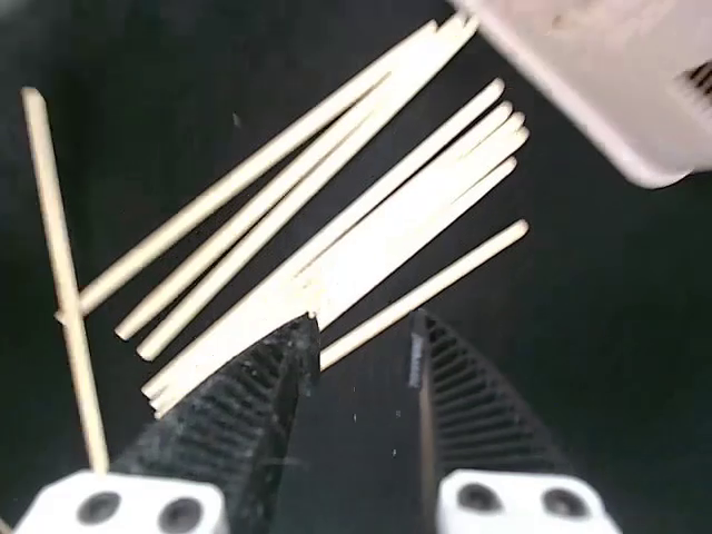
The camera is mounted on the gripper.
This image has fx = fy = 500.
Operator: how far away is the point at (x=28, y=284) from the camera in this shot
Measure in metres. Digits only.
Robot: 0.203
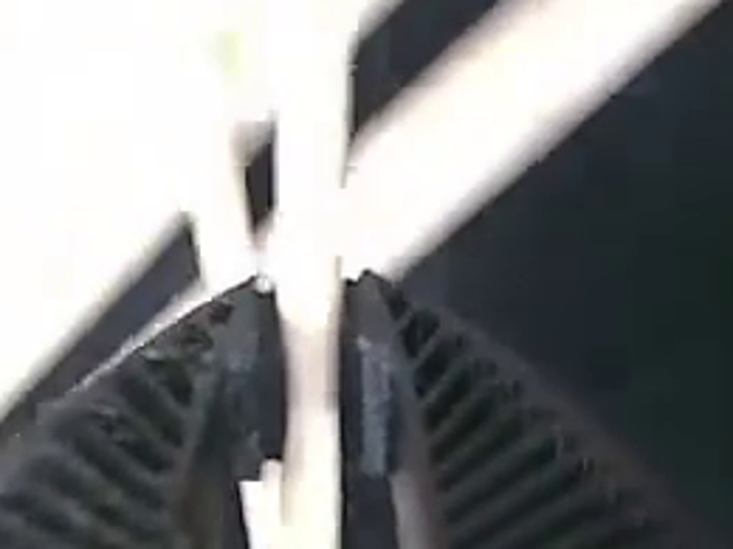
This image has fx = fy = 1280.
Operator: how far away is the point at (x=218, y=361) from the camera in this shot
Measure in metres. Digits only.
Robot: 0.120
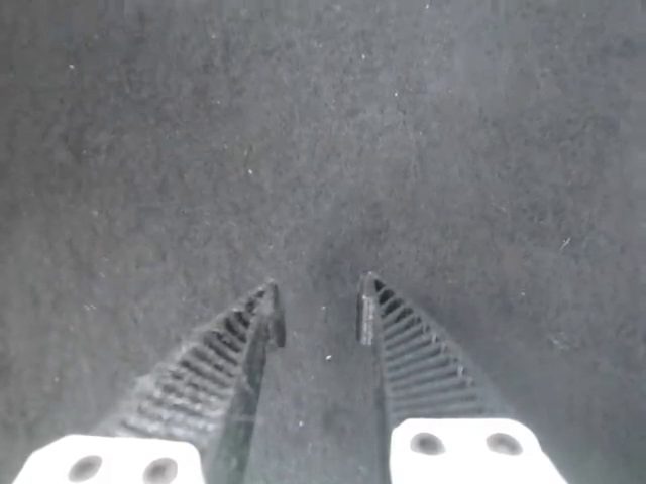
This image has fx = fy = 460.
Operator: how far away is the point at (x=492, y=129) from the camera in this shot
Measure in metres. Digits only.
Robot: 0.140
